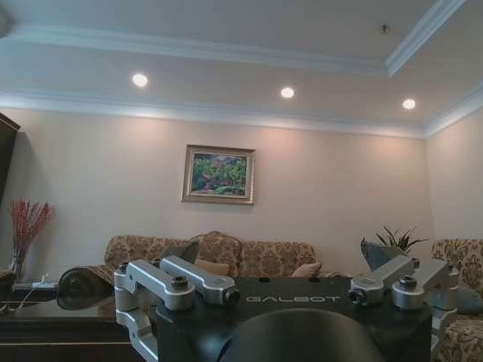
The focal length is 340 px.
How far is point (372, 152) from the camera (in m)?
4.204
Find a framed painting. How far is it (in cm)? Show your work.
Position in the image: (218, 174)
Opposite edges: (184, 173), (253, 176)
Size in pixels = √((253 − 184)² + (176 − 173)²) = 69 px
Actual size ≈ 76.4 cm
Distance from the camera = focal length × actual size / size in pixels = 340 × 76.4 / 69 = 376.5 cm
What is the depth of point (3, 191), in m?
3.408
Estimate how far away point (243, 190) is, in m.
3.816
